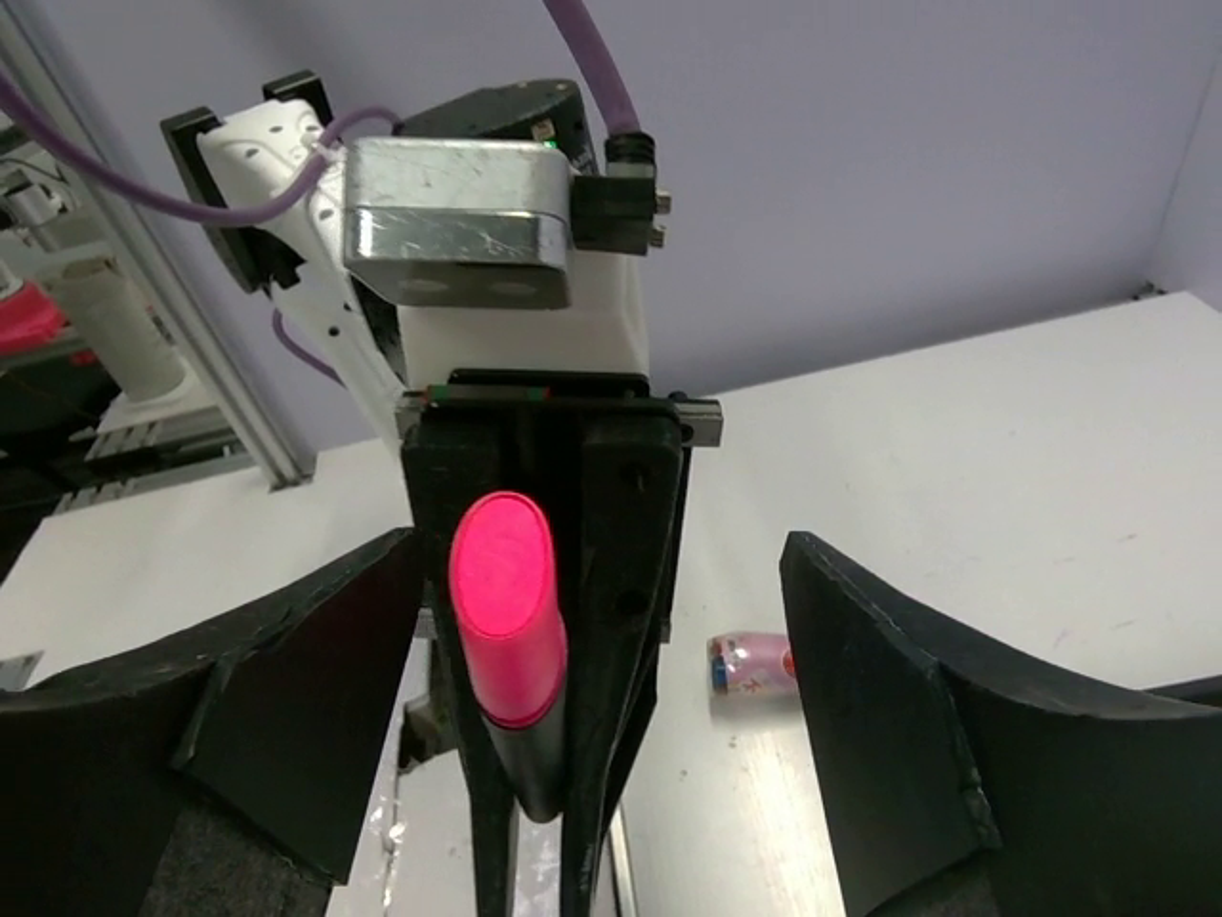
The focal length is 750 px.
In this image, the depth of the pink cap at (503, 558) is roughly 11.9 centimeters.
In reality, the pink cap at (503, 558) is 1.6 centimeters wide.
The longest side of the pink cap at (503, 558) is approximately 4.1 centimeters.
